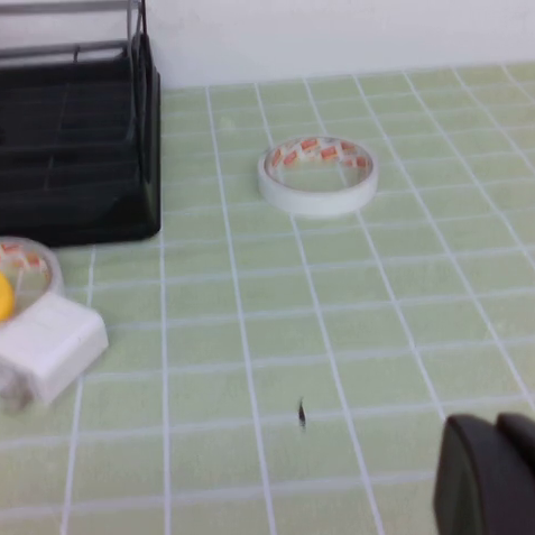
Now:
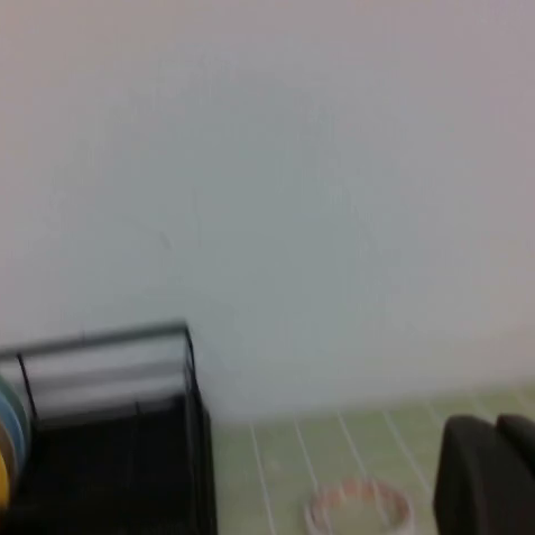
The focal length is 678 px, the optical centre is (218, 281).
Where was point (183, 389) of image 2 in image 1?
[130, 32]
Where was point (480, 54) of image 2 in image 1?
out of view
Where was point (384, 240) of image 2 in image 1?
out of view
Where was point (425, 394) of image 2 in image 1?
[402, 61]
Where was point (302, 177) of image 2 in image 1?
out of view
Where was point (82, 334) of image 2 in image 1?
out of view
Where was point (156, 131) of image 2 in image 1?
out of view
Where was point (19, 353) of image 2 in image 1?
out of view
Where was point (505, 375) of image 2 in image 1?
[493, 49]
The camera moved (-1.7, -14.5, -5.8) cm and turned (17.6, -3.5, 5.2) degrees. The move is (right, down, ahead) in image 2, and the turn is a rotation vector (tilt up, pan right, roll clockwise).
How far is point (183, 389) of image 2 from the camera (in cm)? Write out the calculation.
Match in image 1: (130, 32)
Lens distortion: small
Corrected for the turn = (130, 32) rotated by (-17.6, 3.5, -5.2) degrees = (164, 258)
Disparity in y = 258 - 389 = -131 px
Pixels from centre = 258 - 281 = -23 px
Depth = (focal length · move down - pixels from centre · move ahead) / disparity = (678 · (-14.5) - (-23) · (-5.8)) / (-131) = (-9831 - 133.4) / (-131) = -9964.4 / (-131) = 76.1 cm
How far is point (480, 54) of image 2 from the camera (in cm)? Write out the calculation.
Match in image 1: out of view, so can't triangulate
Depth by eye ≈ 62.2 cm
